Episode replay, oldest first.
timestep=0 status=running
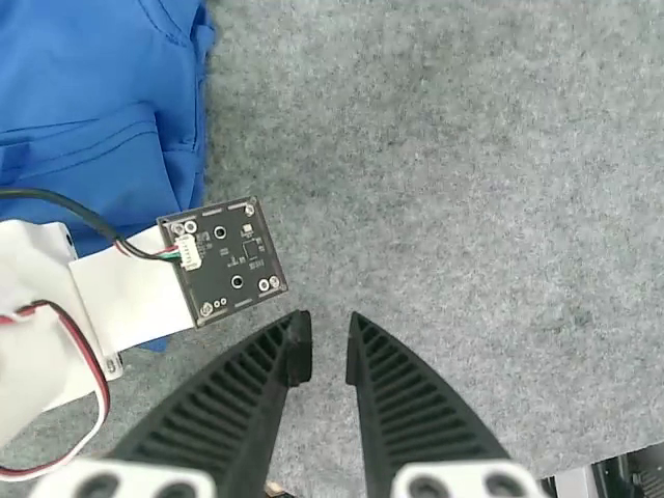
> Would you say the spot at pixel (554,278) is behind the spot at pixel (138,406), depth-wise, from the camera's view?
yes
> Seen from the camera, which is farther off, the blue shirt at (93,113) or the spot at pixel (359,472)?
spot at pixel (359,472)
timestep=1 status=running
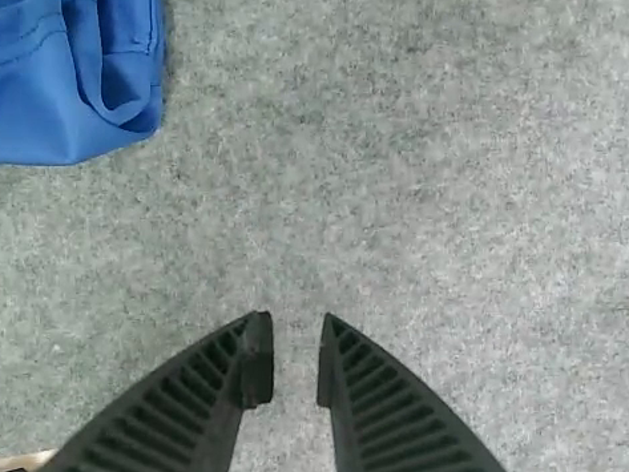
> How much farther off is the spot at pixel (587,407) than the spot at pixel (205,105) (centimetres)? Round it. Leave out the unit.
5
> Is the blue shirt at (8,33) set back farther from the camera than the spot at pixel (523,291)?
no
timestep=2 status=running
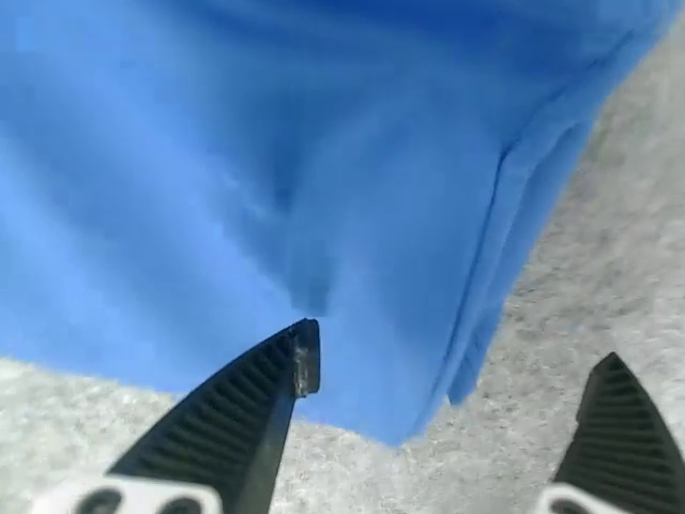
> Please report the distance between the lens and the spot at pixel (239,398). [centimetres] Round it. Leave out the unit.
10
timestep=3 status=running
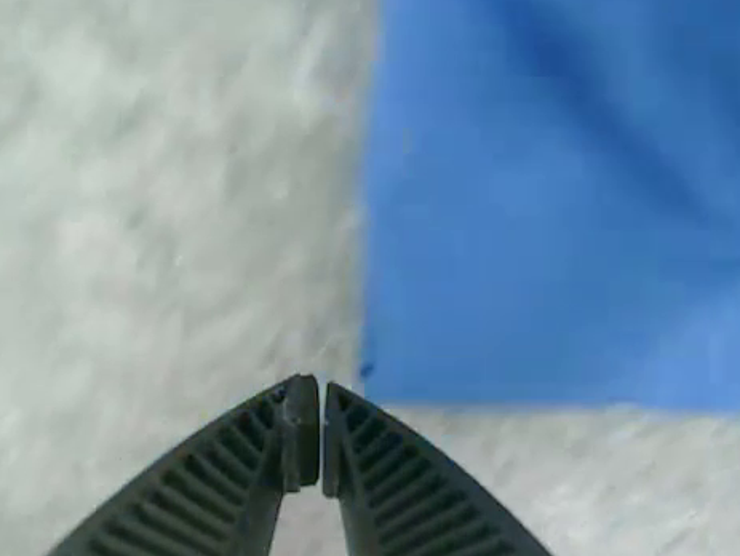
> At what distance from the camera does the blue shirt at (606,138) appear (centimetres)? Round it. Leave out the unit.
19
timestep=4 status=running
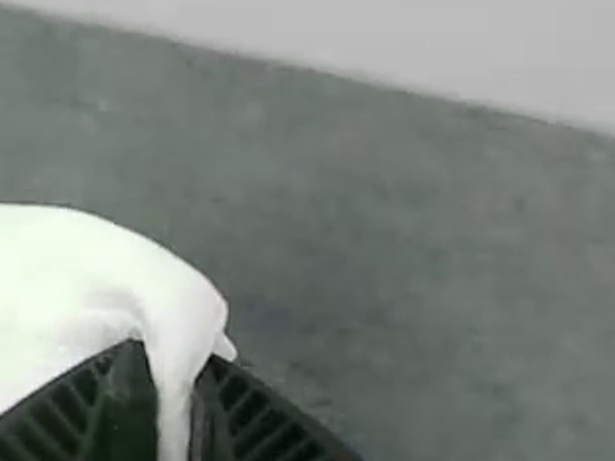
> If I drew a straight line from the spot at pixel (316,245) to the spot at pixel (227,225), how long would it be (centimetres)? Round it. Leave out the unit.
5
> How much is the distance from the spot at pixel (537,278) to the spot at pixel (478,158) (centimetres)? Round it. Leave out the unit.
7
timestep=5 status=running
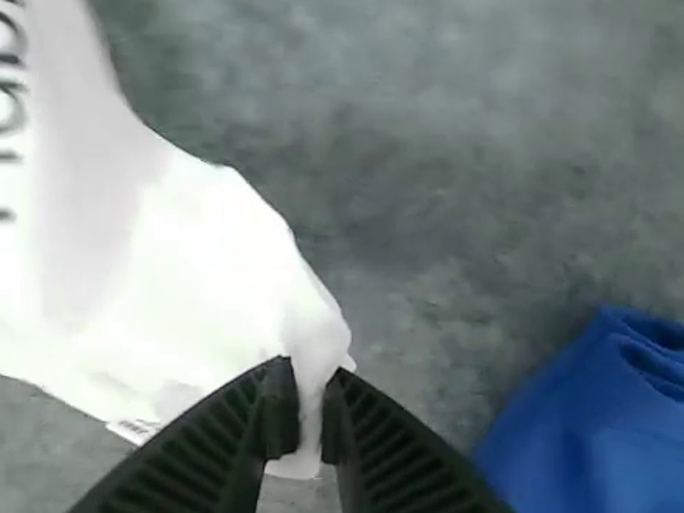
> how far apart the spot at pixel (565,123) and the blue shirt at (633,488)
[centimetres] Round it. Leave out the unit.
13
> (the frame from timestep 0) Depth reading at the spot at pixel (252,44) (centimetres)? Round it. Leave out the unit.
26
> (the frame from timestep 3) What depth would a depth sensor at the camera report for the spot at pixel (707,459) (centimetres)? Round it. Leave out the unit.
24
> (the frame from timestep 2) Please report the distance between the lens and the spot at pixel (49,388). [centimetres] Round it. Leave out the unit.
19
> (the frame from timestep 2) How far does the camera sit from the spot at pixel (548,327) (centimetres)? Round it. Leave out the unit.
17
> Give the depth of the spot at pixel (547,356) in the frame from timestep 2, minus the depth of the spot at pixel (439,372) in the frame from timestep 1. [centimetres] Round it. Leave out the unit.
-11
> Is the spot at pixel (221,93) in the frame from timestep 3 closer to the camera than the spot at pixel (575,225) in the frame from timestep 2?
no
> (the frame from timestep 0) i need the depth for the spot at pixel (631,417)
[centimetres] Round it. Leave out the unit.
32
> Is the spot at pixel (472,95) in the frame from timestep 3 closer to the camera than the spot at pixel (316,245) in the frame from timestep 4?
yes
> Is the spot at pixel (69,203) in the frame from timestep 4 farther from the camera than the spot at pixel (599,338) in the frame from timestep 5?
yes
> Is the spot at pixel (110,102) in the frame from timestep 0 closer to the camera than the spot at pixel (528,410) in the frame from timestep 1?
yes
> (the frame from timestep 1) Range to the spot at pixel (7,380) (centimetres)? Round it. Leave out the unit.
25
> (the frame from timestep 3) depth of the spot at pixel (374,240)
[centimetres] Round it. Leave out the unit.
21
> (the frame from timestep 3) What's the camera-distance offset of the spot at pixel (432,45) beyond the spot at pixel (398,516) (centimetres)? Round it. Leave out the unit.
9
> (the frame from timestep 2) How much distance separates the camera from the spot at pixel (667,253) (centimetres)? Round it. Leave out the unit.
15
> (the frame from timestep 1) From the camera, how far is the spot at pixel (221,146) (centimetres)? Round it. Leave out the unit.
25
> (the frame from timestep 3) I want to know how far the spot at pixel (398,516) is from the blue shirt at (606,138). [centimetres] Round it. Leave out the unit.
13
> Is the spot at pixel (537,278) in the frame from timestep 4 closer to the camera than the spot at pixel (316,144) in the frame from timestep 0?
no
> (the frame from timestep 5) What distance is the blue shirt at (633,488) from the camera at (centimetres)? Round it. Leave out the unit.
22
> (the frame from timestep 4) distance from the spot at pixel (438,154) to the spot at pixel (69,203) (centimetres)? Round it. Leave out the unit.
21
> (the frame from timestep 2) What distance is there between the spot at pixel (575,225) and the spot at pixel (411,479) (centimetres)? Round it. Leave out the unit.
13
